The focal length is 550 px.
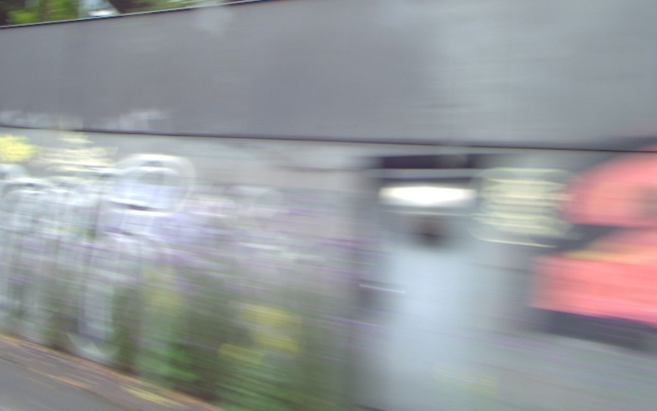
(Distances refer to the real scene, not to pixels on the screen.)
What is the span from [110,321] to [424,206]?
316 cm

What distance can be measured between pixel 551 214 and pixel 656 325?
35.5 inches

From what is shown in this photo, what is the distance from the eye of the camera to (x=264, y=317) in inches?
167

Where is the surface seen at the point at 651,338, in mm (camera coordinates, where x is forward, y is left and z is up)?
(3127, -1860, -737)

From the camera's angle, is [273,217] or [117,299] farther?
[117,299]

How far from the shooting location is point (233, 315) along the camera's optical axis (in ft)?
14.8

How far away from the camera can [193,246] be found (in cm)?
475

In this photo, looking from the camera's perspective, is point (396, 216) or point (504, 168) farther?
point (396, 216)

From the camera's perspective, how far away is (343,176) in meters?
4.41

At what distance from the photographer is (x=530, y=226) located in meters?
3.64

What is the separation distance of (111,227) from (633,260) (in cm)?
471

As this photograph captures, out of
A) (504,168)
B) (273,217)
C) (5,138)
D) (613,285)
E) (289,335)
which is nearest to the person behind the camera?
(613,285)

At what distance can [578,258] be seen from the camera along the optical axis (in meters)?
3.42

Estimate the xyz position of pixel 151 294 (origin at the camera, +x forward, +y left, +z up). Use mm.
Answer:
(5109, 1675, -811)

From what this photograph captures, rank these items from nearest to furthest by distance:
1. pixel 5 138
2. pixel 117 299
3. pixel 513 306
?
pixel 513 306
pixel 117 299
pixel 5 138

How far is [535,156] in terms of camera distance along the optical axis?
372 cm

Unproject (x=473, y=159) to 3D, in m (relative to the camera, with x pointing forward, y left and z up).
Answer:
(3.97, -1.03, 0.31)

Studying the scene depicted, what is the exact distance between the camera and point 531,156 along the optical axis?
374 centimetres

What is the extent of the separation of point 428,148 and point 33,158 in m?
4.85

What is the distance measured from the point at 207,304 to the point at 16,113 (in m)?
3.98

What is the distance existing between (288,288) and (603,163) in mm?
2392

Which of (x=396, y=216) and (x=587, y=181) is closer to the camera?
(x=587, y=181)

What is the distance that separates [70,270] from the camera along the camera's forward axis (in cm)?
580
